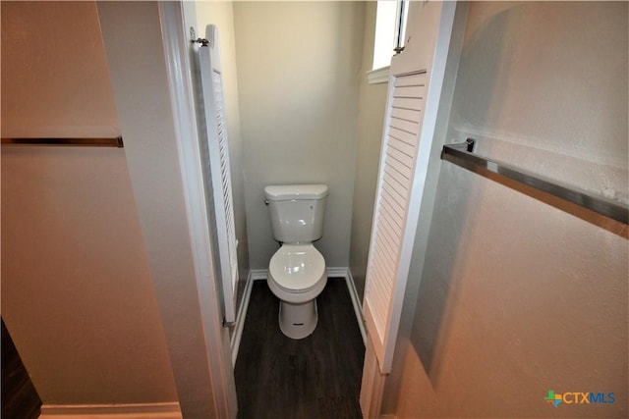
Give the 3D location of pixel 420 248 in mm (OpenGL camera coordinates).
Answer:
(364, -136, -1005)

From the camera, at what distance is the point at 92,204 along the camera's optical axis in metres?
0.96

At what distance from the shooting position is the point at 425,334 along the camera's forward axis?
1.03 metres

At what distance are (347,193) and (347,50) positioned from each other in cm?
97

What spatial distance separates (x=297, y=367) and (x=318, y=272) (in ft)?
1.82

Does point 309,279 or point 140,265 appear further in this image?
point 309,279

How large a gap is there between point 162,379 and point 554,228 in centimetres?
153

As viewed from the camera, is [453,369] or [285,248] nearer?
[453,369]

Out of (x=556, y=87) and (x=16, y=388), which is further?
(x=16, y=388)

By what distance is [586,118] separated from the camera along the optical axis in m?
0.48

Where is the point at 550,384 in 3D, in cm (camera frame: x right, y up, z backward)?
(45, -33, -55)

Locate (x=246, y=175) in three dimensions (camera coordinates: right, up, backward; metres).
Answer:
(-0.50, 0.25, -2.11)

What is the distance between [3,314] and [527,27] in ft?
6.26

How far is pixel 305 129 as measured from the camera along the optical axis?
2.03 meters

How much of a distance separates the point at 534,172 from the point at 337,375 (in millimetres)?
1508

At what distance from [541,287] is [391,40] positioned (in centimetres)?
160

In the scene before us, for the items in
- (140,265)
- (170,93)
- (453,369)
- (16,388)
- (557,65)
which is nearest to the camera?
(557,65)

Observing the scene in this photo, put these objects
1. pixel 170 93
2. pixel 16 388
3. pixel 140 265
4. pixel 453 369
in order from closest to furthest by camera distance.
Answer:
pixel 170 93 → pixel 453 369 → pixel 140 265 → pixel 16 388

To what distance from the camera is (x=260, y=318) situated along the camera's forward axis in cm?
204

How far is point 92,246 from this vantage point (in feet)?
3.35

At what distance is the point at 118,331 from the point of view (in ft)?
3.85

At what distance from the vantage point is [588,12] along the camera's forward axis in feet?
1.54

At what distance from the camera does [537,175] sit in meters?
0.53
